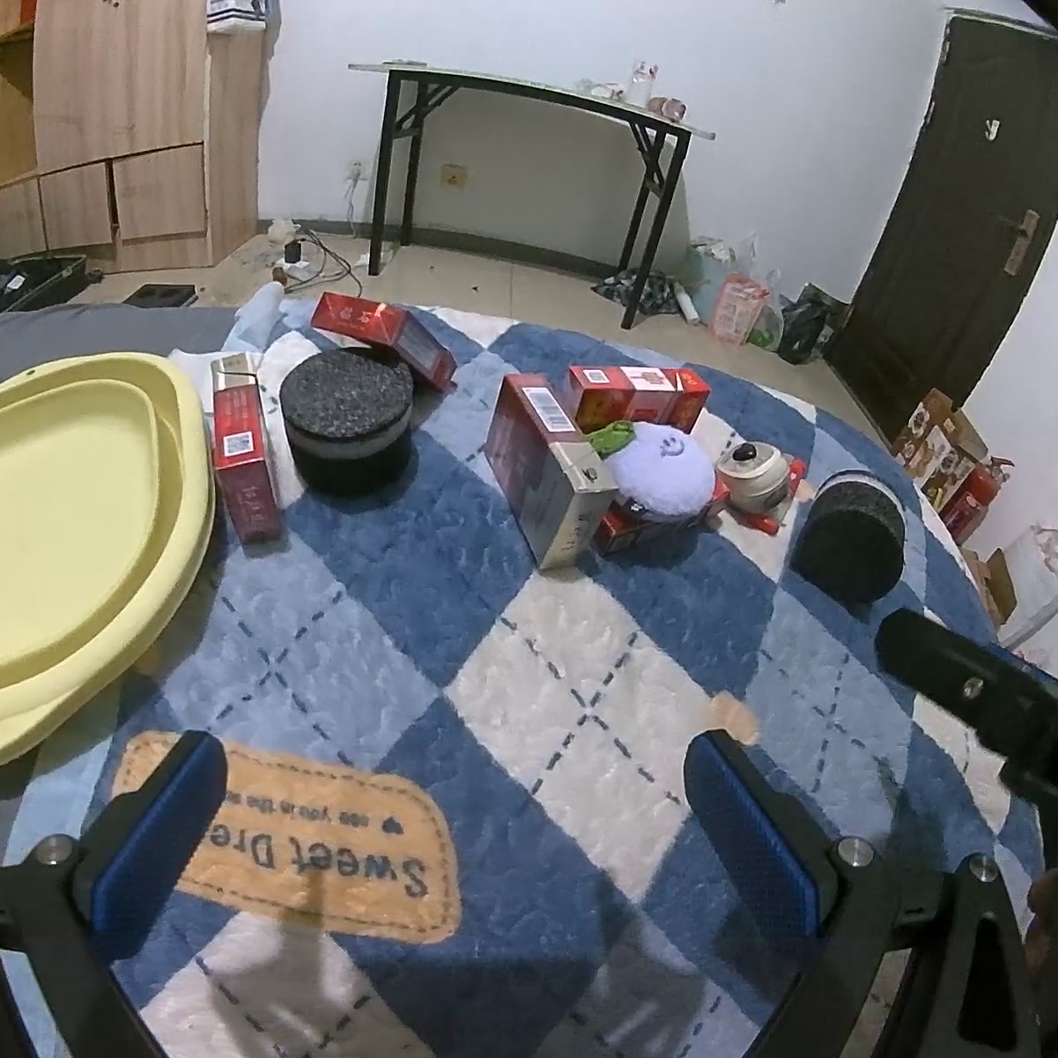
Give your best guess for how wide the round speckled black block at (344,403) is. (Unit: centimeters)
Roughly 5.7 centimeters
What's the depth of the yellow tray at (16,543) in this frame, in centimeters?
Roughly 21.8 centimeters
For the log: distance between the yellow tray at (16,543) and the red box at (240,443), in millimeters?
Roughly 158 millimeters
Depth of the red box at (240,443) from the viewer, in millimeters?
Roughly 203 millimeters
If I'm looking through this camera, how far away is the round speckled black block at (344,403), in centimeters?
Roughly 23.2 centimeters
